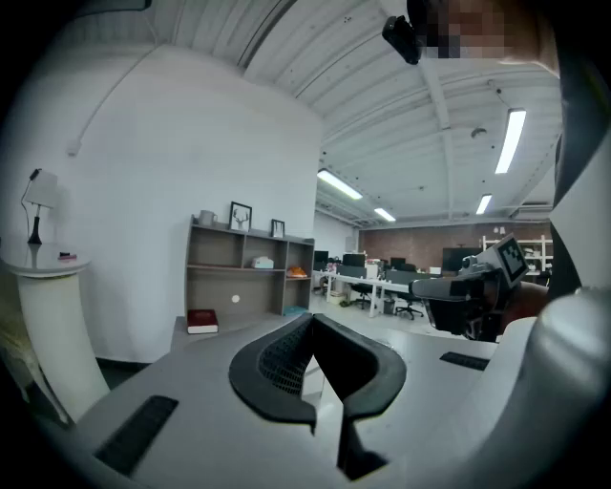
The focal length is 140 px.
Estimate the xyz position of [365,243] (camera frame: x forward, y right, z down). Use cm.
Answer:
(568.3, 229.7, -4.3)

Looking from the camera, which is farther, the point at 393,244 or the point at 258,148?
the point at 393,244

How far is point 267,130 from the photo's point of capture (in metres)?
1.029

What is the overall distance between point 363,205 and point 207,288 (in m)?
4.459

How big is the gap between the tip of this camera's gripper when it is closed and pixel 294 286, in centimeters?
115.8

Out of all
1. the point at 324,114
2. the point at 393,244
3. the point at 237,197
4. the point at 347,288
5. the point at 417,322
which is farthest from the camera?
the point at 393,244

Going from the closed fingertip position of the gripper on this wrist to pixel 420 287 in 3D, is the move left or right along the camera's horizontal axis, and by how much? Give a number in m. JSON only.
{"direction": "right", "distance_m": 0.149}

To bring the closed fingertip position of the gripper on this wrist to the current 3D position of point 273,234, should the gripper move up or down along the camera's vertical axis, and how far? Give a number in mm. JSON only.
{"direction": "up", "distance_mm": 125}

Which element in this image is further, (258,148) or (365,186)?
(365,186)

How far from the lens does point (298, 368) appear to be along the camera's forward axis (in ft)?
0.273

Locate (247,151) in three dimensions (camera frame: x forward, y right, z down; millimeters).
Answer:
(933, -463, -702)

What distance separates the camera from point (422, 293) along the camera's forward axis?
166 millimetres

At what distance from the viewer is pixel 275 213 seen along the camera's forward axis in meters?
1.101

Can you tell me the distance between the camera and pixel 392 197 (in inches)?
136.19

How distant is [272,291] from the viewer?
3.535 feet

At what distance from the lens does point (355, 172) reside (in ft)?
8.809

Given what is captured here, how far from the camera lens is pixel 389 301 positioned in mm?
2892

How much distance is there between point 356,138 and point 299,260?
1.957 metres

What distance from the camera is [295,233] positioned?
1.229 meters

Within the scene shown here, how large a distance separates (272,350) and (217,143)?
47.49 inches

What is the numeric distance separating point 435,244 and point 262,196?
5.518 m

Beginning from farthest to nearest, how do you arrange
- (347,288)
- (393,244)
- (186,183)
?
(393,244), (347,288), (186,183)

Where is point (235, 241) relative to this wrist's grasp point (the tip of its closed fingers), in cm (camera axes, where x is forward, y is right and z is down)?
(79.1, -50.0, -7.3)

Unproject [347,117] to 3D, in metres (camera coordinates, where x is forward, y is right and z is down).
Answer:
(1.472, 0.487, -1.623)

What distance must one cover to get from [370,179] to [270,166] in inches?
99.45

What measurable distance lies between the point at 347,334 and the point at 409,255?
18.660ft

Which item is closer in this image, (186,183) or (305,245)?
(186,183)
